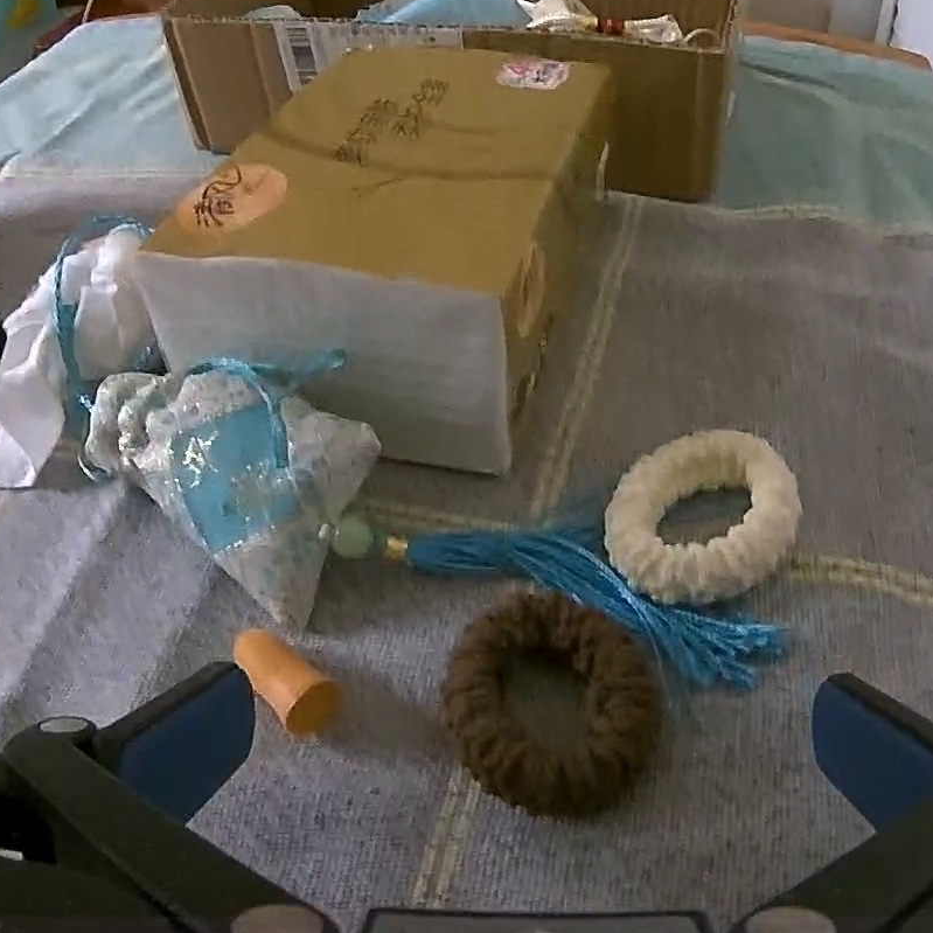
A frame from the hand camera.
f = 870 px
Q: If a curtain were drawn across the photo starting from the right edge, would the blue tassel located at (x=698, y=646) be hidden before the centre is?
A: yes
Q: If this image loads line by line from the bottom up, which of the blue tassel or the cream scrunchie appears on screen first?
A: the blue tassel
